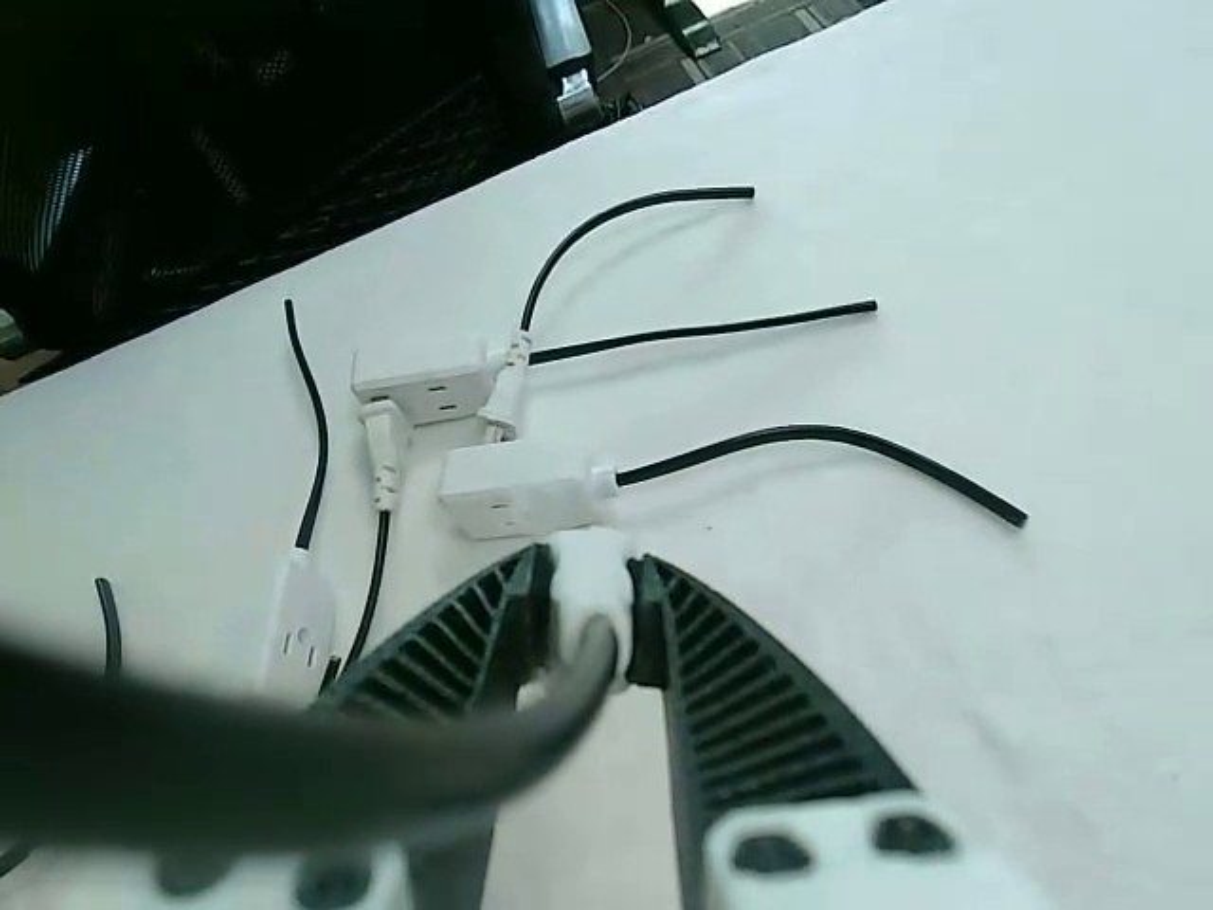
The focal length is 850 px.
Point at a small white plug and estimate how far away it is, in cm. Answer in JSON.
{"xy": [389, 431], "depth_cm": 30.1}
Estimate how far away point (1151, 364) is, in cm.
26.0
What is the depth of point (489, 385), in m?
0.307
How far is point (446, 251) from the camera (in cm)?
37.6
